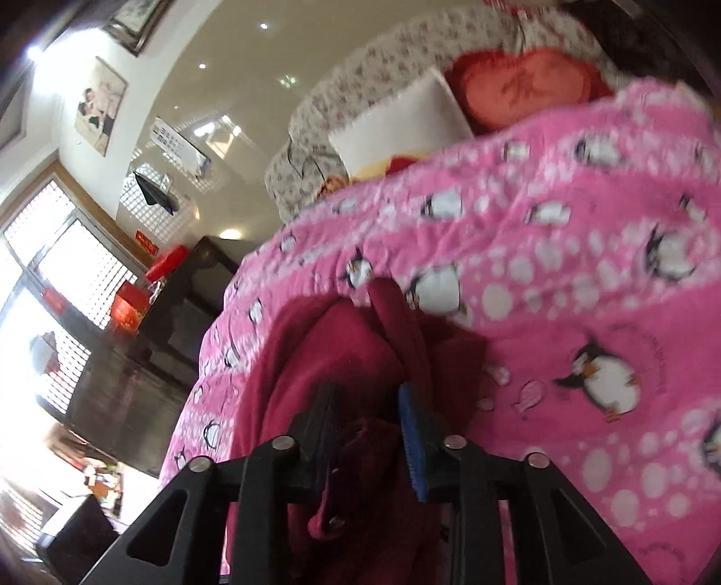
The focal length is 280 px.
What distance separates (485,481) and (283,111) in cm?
133.0

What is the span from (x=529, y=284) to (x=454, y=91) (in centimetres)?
70.6

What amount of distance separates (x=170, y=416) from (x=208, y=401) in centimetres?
223.7

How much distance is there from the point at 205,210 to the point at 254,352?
5.247 ft

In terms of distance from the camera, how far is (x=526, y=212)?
192mm

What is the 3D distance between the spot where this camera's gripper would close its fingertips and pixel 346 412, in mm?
16

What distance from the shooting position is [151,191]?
1.367 m

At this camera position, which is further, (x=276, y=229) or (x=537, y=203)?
(x=276, y=229)

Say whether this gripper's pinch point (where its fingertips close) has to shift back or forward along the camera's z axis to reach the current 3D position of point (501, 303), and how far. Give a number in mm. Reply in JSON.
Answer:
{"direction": "forward", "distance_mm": 22}

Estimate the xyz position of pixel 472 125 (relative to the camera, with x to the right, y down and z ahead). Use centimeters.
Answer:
(28.4, -49.9, 54.5)

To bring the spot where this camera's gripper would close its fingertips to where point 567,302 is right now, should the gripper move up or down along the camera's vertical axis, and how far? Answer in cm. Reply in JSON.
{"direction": "up", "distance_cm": 4.6}

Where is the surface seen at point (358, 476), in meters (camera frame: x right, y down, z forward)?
(-0.001, 0.069, 0.108)

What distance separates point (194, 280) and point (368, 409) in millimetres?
2516

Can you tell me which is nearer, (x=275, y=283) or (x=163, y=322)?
(x=275, y=283)

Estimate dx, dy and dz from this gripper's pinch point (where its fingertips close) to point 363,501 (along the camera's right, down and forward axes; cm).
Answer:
(0.0, 4.7, -2.2)

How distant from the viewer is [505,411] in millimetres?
131

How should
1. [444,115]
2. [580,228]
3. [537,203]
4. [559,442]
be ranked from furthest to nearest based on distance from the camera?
[444,115] > [537,203] > [580,228] > [559,442]

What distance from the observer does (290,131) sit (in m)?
0.827

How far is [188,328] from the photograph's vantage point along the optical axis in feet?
7.343

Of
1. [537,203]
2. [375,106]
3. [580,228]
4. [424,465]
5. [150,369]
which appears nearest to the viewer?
[424,465]

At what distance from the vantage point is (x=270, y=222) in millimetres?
1478

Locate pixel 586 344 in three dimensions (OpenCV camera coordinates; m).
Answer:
(0.125, 0.015, 0.116)

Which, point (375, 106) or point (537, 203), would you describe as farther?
point (375, 106)

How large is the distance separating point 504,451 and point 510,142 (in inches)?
12.90

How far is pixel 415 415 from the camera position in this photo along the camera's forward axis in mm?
91

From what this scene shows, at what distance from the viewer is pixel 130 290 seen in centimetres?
142.5

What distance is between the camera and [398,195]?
1.163 feet
